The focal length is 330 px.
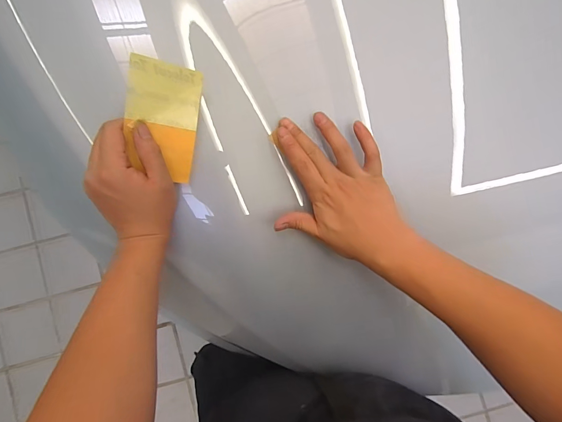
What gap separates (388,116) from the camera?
1.910 metres

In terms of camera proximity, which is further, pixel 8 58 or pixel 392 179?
pixel 392 179

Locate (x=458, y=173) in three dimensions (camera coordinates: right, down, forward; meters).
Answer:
(0.801, -0.167, 1.526)

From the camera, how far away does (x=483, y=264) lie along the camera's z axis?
6.311ft

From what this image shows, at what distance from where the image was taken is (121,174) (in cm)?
30.0

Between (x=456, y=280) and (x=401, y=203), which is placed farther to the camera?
(x=401, y=203)

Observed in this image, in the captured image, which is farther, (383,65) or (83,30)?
(383,65)

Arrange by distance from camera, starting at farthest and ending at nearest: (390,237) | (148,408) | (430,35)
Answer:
(430,35), (390,237), (148,408)

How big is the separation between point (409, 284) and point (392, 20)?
1.910 meters

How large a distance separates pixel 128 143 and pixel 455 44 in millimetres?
1606

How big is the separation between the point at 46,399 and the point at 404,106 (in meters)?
1.920

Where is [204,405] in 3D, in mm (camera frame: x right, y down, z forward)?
(-131, 330, 554)

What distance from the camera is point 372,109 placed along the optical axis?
6.321 ft

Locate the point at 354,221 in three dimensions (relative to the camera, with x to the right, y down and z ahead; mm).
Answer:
(78, 11, 351)

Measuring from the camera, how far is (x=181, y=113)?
0.334 metres

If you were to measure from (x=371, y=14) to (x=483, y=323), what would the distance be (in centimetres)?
196.1

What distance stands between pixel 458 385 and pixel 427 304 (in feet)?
1.092

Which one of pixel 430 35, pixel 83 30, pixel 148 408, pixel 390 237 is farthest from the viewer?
pixel 430 35

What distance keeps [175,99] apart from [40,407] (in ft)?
0.901

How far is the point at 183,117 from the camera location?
337 mm

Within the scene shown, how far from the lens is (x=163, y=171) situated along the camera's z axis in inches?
12.93

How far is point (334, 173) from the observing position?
36.6 centimetres

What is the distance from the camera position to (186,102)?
1.094ft
